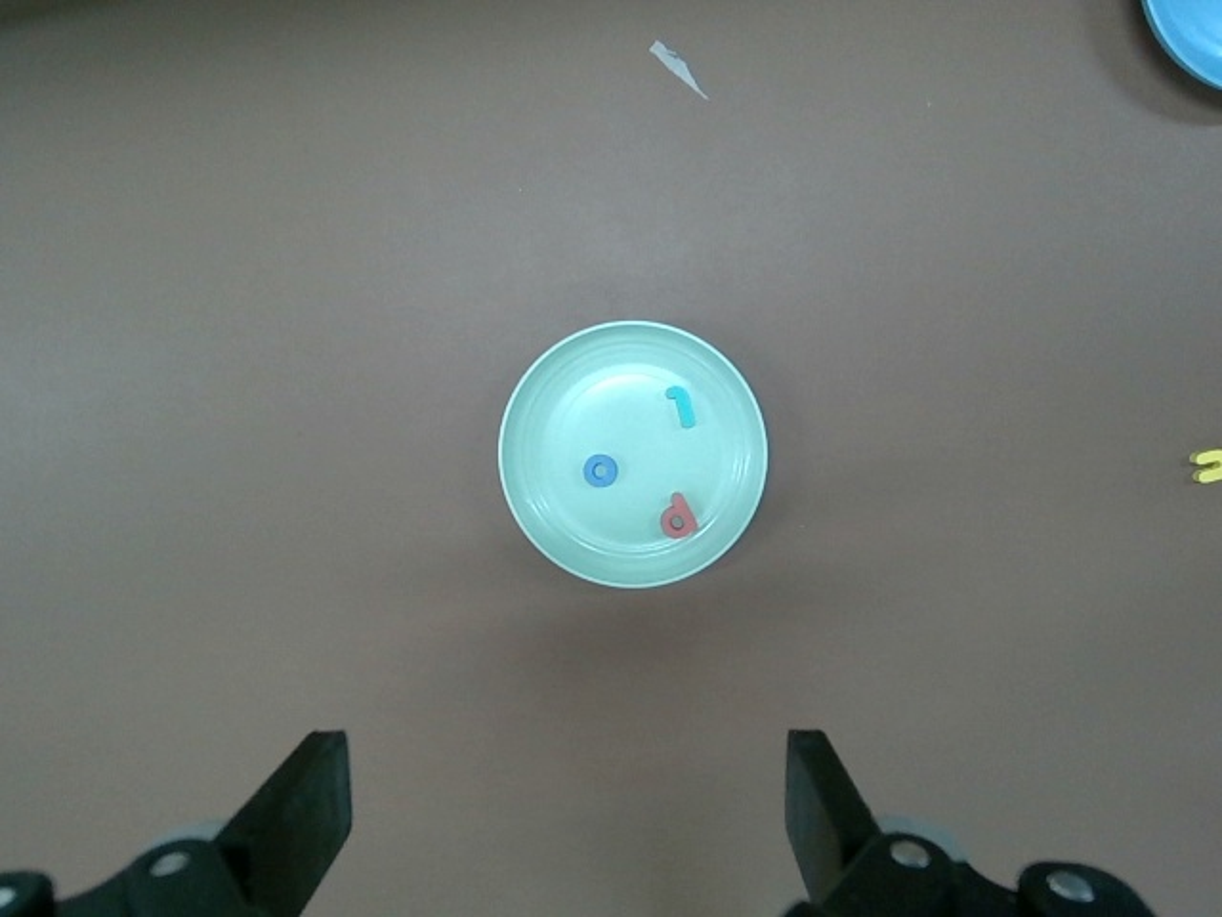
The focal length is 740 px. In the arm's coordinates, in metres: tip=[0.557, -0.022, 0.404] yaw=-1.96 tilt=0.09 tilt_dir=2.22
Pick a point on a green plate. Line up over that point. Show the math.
Green plate: at (573, 411)
Where the gripper would land: (628, 460)
Error right in the picture ≈ -0.041 m
Error up in the picture ≈ 0.038 m
Picture right, in the arm's axes = (cos(yaw), sin(yaw)) = (cos(-1.96), sin(-1.96)) = (-0.379, -0.925)
Picture up, in the arm's axes = (-sin(yaw), cos(yaw)) = (0.925, -0.379)
Move = error right · picture right + error up · picture up = -0.041 · (-0.379, -0.925) + 0.038 · (0.925, -0.379) = (0.051, 0.024) m
Goal = tip + move = (0.557, -0.022) + (0.051, 0.024) = (0.608, 0.002) m
Length of the move = √(0.051² + 0.024²) = 0.056 m
Lined up already (within 0.02 m)? 0.056 ≥ 0.02, so no
